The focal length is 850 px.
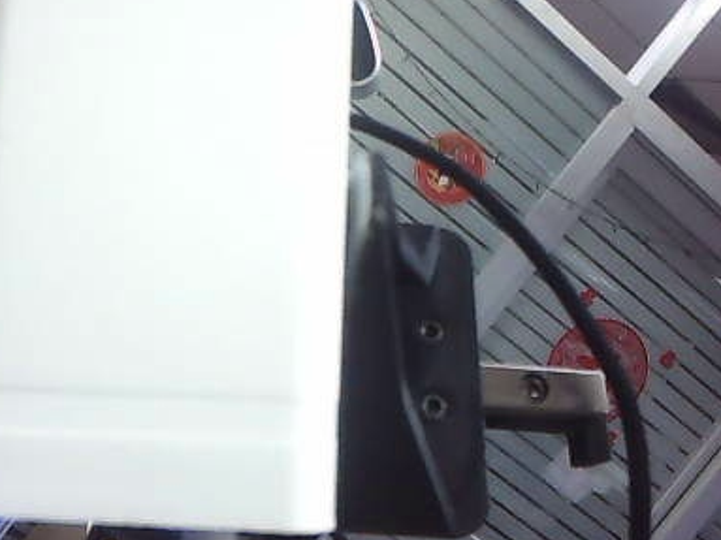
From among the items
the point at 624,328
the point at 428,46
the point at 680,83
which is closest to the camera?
the point at 428,46

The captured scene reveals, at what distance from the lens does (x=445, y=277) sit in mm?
169

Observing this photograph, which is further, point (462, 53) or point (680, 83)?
point (680, 83)

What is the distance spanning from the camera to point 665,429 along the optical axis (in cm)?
226.4

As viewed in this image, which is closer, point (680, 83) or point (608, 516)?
point (608, 516)

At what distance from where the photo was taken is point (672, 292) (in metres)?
2.187

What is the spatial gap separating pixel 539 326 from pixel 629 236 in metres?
0.324

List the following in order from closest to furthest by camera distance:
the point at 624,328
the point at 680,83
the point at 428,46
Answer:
the point at 428,46, the point at 624,328, the point at 680,83

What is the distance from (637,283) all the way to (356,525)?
2.089 metres

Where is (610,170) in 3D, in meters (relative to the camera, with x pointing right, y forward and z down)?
(0.592, 2.075, -0.239)

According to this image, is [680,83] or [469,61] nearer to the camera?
[469,61]

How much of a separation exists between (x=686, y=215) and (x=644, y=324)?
28.4 centimetres

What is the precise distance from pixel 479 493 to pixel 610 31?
327.8 centimetres

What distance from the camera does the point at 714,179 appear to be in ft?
6.979

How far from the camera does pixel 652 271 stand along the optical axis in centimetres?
215.9

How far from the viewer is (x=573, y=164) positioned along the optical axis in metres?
2.025

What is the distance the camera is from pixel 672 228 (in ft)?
7.046

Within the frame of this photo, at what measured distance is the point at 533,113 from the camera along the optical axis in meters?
1.983

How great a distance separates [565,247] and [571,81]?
39.0 cm

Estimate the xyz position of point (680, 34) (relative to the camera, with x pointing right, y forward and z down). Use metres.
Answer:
(0.776, 2.119, -0.575)

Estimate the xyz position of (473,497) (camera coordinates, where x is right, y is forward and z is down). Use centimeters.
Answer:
(2.0, 15.8, 4.0)

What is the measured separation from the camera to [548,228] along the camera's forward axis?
2051mm
